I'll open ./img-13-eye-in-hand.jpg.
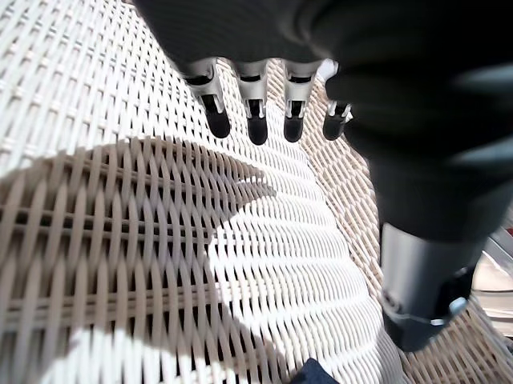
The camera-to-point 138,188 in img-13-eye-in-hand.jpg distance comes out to 12 cm.
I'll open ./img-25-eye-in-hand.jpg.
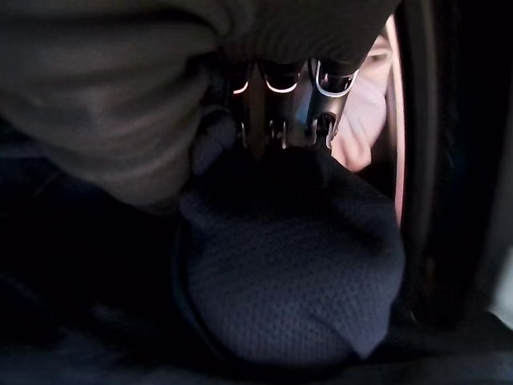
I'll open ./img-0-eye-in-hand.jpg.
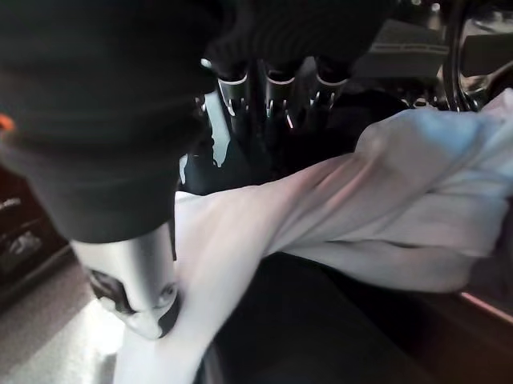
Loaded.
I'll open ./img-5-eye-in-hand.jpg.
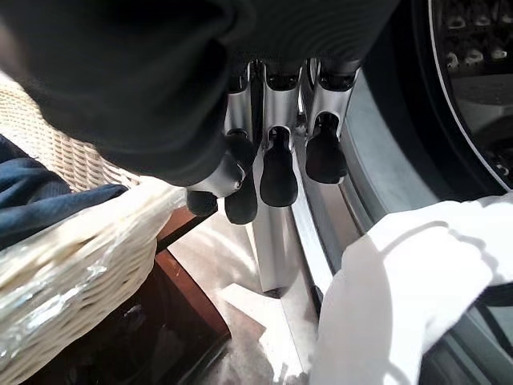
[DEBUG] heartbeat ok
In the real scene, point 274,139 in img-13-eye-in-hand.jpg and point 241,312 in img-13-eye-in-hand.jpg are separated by 18 cm, point to point.
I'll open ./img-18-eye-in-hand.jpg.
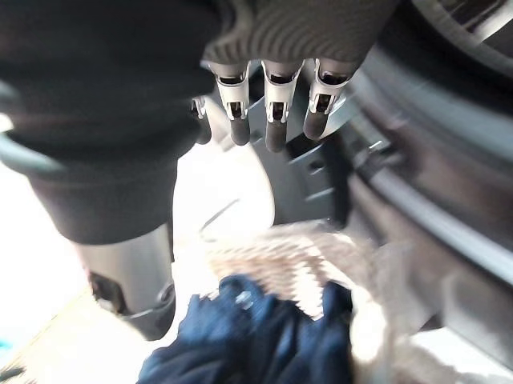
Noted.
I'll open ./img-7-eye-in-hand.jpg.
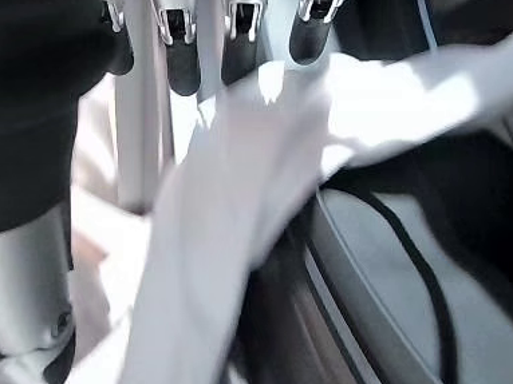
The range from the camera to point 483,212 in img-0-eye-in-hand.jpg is 12 cm.
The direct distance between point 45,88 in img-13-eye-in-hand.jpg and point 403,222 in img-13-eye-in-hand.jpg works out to 15 cm.
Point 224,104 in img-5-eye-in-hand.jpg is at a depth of 7 cm.
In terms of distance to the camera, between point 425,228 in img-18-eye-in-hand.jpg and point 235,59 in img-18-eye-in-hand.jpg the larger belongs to point 425,228 in img-18-eye-in-hand.jpg.
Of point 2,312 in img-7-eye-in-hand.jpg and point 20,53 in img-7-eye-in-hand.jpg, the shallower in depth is point 20,53 in img-7-eye-in-hand.jpg.
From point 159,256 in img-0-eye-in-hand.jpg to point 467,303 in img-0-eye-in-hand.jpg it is 13 cm.
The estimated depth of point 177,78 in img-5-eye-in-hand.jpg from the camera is 5 cm.
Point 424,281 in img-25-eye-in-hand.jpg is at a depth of 16 cm.
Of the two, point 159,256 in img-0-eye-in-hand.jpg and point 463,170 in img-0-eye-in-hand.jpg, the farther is point 463,170 in img-0-eye-in-hand.jpg.
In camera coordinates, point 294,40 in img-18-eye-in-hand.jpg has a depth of 6 cm.
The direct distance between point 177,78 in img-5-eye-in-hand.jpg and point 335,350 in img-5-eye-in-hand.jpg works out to 13 cm.
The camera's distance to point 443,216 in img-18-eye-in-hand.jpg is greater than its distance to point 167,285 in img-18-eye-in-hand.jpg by 11 cm.
